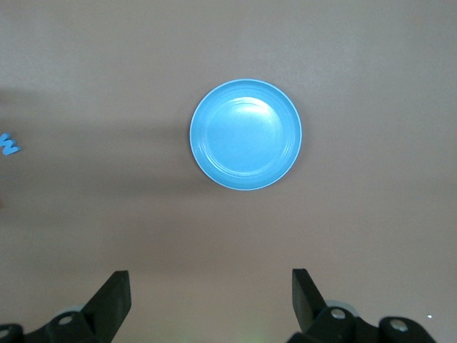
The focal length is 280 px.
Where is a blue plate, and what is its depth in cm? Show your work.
Position in the image: (246, 126)
Edges: (190, 134), (301, 134)
Span in pixels = 301 - 190 = 111 px
Physical span: about 19.6 cm
Distance = focal length * physical span / span in pixels = 280 * 19.6 / 111 = 49.4 cm
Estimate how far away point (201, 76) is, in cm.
48.7
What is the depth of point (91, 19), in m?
0.470
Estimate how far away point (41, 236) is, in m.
0.584
